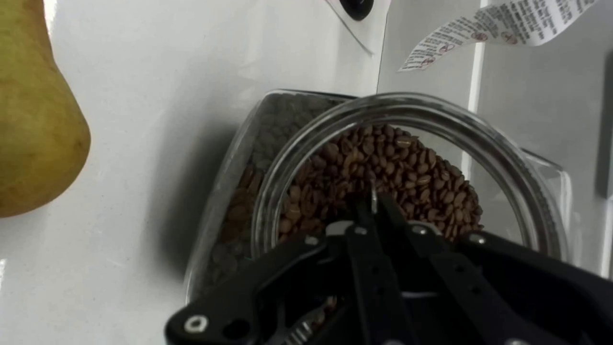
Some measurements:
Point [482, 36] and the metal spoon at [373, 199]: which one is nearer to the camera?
the metal spoon at [373, 199]
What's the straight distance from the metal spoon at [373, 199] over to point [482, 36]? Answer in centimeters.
15.7 cm
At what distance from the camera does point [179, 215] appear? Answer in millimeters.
234 mm
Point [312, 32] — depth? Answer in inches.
12.4 in
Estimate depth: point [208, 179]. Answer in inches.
9.7 in
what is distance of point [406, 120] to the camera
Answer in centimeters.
15.5 cm
